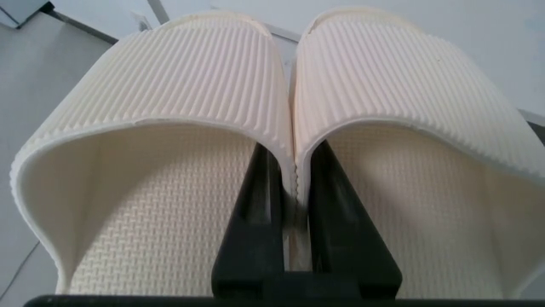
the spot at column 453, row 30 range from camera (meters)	0.32
